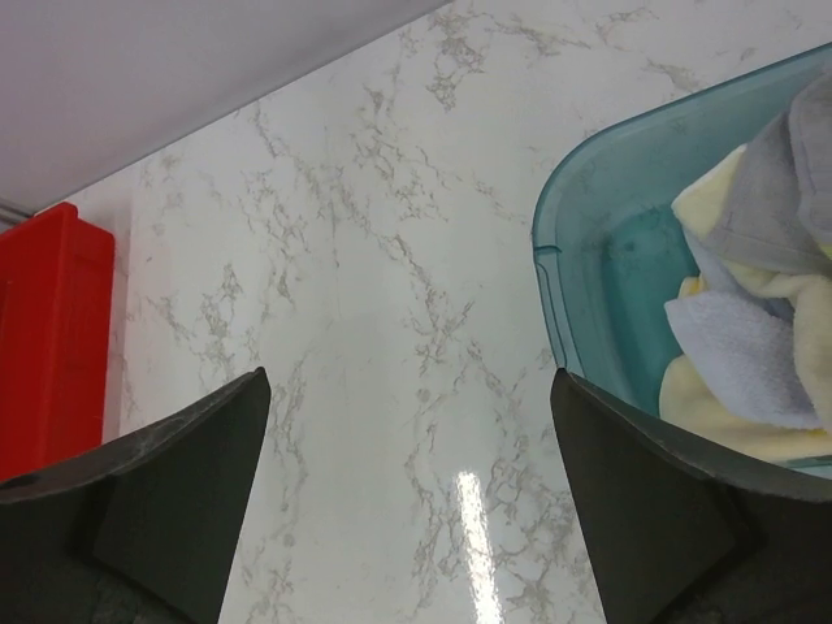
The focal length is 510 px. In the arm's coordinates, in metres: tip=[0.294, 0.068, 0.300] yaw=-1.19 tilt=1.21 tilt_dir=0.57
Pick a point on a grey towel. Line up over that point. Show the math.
Grey towel: at (761, 233)
Spot straight below the gripper: (573, 435)
Offset right in the picture ≈ 0.135 m
Offset up in the picture ≈ 0.110 m
Picture right, in the arm's axes = (cos(yaw), sin(yaw)) = (cos(-1.19), sin(-1.19)) = (0.372, -0.928)
Picture up, in the arm's axes = (-sin(yaw), cos(yaw)) = (0.928, 0.372)
Move = offset right × picture right + offset up × picture up = 0.135 × (0.372, -0.928) + 0.110 × (0.928, 0.372) = (0.152, -0.084) m
Goal = tip + move = (0.294, 0.068) + (0.152, -0.084) = (0.446, -0.016) m
Distance to move = √(0.152² + (-0.084)²) = 0.174 m
Lined up to begin with (within 0.02 m)? 0.174 ≥ 0.02, so no
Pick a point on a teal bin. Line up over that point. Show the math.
Teal bin: at (614, 259)
Spot straight below the gripper: (573, 435)
Offset right in the picture ≈ 0.047 m
Offset up in the picture ≈ 0.139 m
Picture right, in the arm's axes = (cos(yaw), sin(yaw)) = (cos(-1.19), sin(-1.19)) = (0.372, -0.928)
Picture up, in the arm's axes = (-sin(yaw), cos(yaw)) = (0.928, 0.372)
Move = offset right × picture right + offset up × picture up = 0.047 × (0.372, -0.928) + 0.139 × (0.928, 0.372) = (0.146, 0.008) m
Goal = tip + move = (0.294, 0.068) + (0.146, 0.008) = (0.440, 0.076) m
Distance to move = √(0.146² + 0.008²) = 0.146 m
Lined up to begin with (within 0.02 m)? 0.146 ≥ 0.02, so no
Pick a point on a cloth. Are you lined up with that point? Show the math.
Cloth: at (689, 406)
Spot straight below the gripper: (573, 435)
Offset right in the picture ≈ 0.083 m
Offset up in the picture ≈ 0.013 m
Picture right, in the arm's axes = (cos(yaw), sin(yaw)) = (cos(-1.19), sin(-1.19)) = (0.372, -0.928)
Picture up, in the arm's axes = (-sin(yaw), cos(yaw)) = (0.928, 0.372)
Move = offset right × picture right + offset up × picture up = 0.083 × (0.372, -0.928) + 0.013 × (0.928, 0.372) = (0.043, -0.072) m
Goal = tip + move = (0.294, 0.068) + (0.043, -0.072) = (0.337, -0.004) m
Distance to move = √(0.043² + (-0.072)²) = 0.084 m
Lined up (within 0.02 m)? 0.084 ≥ 0.02, so no
